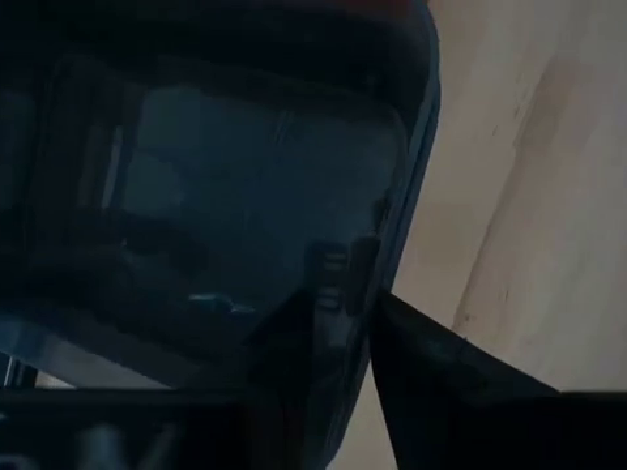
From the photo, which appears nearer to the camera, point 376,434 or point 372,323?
point 372,323

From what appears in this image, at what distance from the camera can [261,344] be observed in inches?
2.89

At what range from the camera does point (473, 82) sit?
0.336m

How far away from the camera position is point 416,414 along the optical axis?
0.241 feet

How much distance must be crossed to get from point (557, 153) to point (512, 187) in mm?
40

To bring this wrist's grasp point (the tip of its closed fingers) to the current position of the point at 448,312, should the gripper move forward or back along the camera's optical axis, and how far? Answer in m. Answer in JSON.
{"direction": "forward", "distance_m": 0.236}

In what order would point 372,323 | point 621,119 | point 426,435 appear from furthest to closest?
point 621,119 > point 372,323 > point 426,435

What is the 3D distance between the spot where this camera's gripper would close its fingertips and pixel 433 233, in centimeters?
25.4

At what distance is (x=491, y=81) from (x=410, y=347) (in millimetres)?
315

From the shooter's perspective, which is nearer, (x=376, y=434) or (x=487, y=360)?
(x=487, y=360)

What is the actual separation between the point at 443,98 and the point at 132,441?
354 mm

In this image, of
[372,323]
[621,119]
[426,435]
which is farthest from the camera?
[621,119]

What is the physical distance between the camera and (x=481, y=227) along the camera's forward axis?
33.7 centimetres

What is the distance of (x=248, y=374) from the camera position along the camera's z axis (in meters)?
0.064

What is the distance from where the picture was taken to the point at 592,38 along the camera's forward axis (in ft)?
1.036

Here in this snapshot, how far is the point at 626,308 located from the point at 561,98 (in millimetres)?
165

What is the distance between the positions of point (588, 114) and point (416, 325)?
1.039ft

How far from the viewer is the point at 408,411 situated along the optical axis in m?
0.078

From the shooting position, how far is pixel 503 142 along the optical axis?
0.332 metres

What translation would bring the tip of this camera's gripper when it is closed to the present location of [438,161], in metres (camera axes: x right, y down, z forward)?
(0.092, -0.080, 0.234)

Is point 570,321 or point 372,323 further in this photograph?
point 570,321

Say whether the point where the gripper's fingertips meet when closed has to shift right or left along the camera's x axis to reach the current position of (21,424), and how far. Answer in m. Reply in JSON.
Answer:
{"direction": "left", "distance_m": 0.032}

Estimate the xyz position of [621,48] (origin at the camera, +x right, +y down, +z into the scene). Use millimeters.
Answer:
(225, -136, 311)

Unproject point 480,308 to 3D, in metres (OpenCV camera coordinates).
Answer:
(0.133, 0.059, 0.340)

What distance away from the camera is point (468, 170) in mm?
339

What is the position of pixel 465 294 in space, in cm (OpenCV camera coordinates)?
(12.3, 4.8, 34.2)
